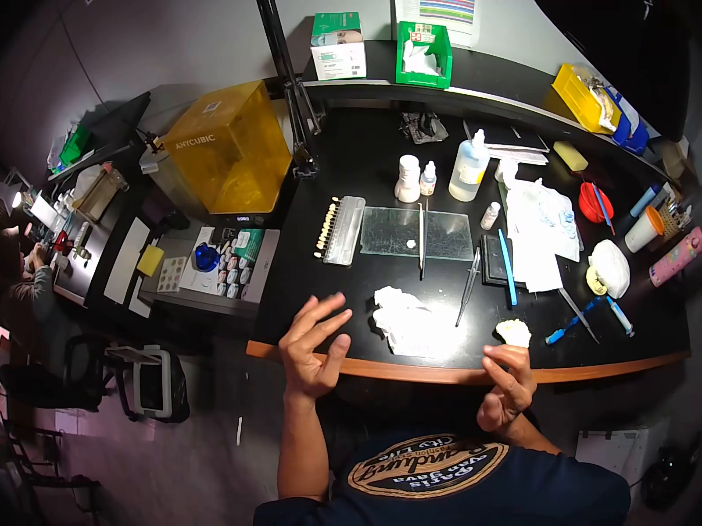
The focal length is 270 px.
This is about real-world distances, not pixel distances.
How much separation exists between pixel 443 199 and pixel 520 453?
1.566ft

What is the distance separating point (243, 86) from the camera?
0.52m

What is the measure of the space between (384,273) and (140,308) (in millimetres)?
851

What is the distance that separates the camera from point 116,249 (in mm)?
602

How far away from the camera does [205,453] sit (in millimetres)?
862

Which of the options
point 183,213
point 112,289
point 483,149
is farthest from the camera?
point 183,213

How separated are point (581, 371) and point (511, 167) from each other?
0.43 metres

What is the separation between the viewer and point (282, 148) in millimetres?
699

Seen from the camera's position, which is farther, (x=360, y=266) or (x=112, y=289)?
(x=112, y=289)

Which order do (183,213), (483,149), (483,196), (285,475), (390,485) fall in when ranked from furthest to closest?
1. (183,213)
2. (483,196)
3. (483,149)
4. (285,475)
5. (390,485)

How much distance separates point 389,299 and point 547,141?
0.65 metres

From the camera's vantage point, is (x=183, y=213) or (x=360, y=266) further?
(x=183, y=213)

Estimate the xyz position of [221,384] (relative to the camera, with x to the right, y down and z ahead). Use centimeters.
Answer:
(-60.9, 56.7, 106.6)

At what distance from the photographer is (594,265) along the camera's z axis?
0.39 meters

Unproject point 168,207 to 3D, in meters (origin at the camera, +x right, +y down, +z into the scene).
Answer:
(-0.635, -0.201, 0.770)

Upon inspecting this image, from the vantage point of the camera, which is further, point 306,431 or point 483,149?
point 483,149

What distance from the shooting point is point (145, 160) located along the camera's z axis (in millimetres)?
575

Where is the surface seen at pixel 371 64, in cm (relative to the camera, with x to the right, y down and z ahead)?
(4.0, -40.7, 44.1)

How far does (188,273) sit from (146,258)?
0.756 feet

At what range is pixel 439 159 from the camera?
0.57 m

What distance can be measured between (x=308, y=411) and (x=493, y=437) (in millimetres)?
286

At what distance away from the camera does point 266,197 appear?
659 millimetres

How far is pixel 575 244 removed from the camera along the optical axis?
0.42 m
